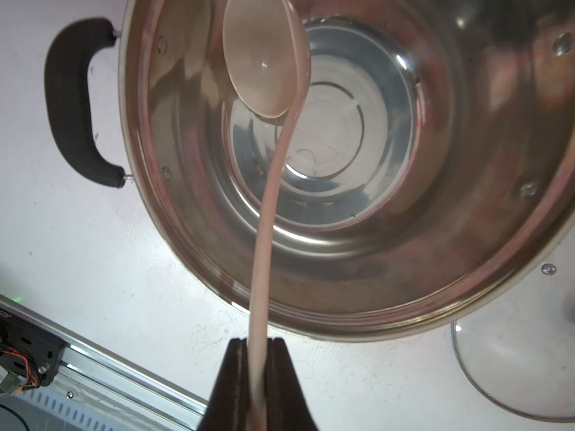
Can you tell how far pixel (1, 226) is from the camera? 0.259 m.
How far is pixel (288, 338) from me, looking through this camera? 0.295 m.
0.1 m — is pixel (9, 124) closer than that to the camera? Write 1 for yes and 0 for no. 0
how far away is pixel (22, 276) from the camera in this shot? 0.272 m.
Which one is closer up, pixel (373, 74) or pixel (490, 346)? Pixel (373, 74).
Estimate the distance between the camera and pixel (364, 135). 0.248 m.
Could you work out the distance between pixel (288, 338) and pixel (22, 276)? 0.342 m.
